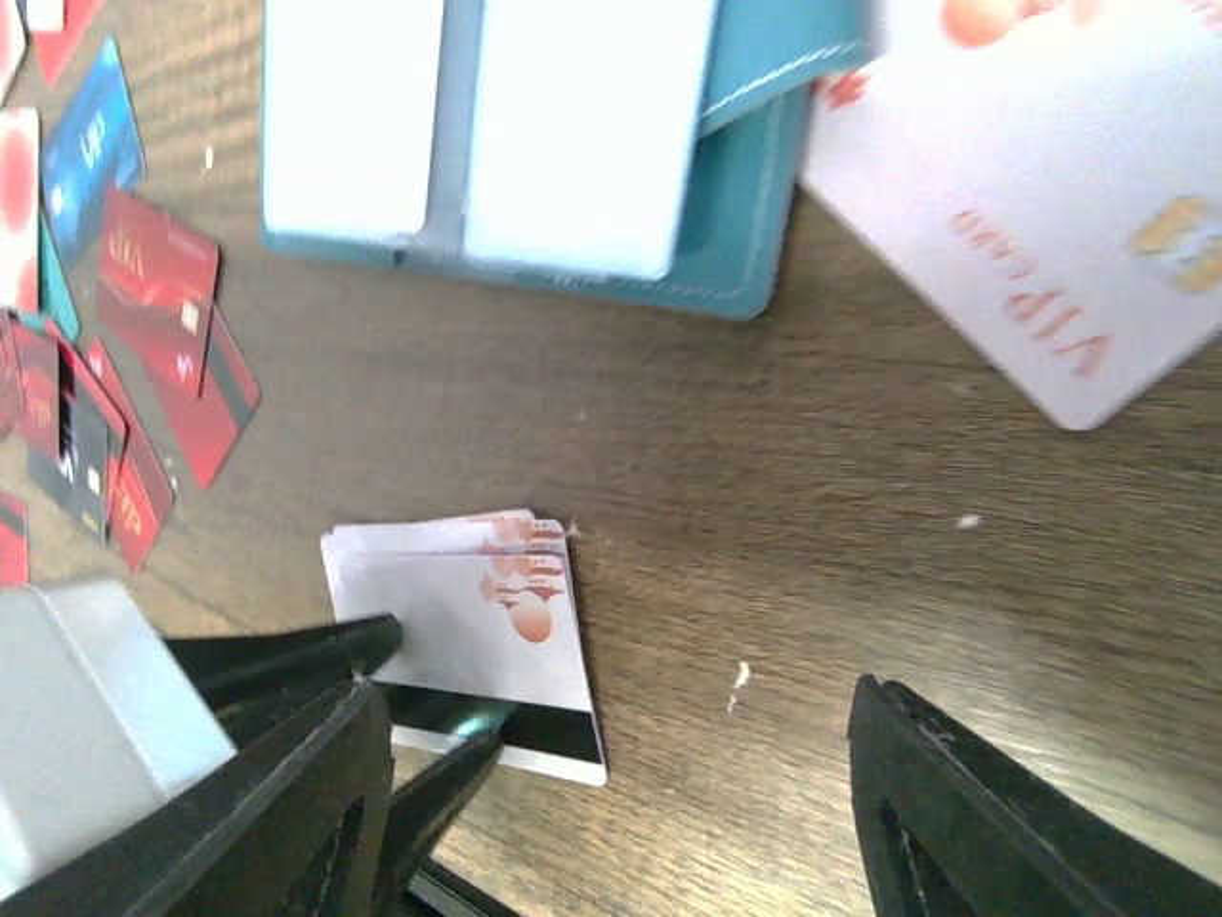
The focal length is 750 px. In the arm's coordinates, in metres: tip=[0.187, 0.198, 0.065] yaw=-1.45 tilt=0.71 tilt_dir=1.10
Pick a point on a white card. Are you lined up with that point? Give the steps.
White card: at (1024, 157)
Where the gripper would land, going straight down: (787, 627)
Gap right in the picture ≈ 0.038 m
Gap up in the picture ≈ 0.077 m
Picture right, in the arm's axes = (cos(yaw), sin(yaw)) = (cos(-1.45), sin(-1.45)) = (0.121, -0.993)
Picture up, in the arm's axes = (-sin(yaw), cos(yaw)) = (0.993, 0.121)
Move = gap right × picture right + gap up × picture up = 0.038 × (0.121, -0.993) + 0.077 × (0.993, 0.121) = (0.081, -0.028) m
New position = tip + move = (0.187, 0.198) + (0.081, -0.028) = (0.268, 0.170) m
Distance to move = √(0.081² + (-0.028)²) = 0.086 m
Lined up (within 0.02 m)? 0.086 ≥ 0.02, so no
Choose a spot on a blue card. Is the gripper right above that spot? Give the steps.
Blue card: at (90, 153)
Where the gripper would land, going straight down: (787, 627)
Gap right in the picture ≈ -0.284 m
Gap up in the picture ≈ 0.140 m
Picture right, in the arm's axes = (cos(yaw), sin(yaw)) = (cos(-1.45), sin(-1.45)) = (0.121, -0.993)
Picture up, in the arm's axes = (-sin(yaw), cos(yaw)) = (0.993, 0.121)
Move = gap right × picture right + gap up × picture up = -0.284 × (0.121, -0.993) + 0.140 × (0.993, 0.121) = (0.105, 0.299) m
New position = tip + move = (0.187, 0.198) + (0.105, 0.299) = (0.292, 0.497) m
Distance to move = √(0.105² + 0.299²) = 0.317 m
Lined up (within 0.02 m)? 0.317 ≥ 0.02, so no
